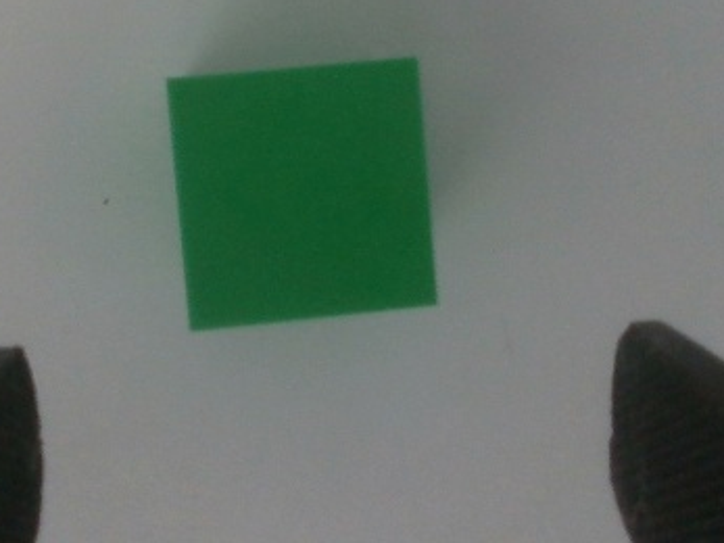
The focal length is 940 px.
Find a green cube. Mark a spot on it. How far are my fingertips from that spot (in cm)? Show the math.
Where the fingertips would meet: at (342, 398), depth ≈ 11.9 cm
Green cube: at (299, 136), depth ≈ 17.7 cm
Forward = object depth - fingertip depth = 17.7 - 11.9 = 5.8 cm
Right of the fingertips ≈ -0.6 cm
Down from the fingertips ≈ -3.5 cm
Distance = sqrt(forward^2 + right^2 + down^2) = sqrt(5.8^2 + (-0.6)^2 + (-3.5)^2) = 6.8 cm
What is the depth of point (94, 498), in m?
0.229
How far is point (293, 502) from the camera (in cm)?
23.3
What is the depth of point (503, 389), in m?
0.236
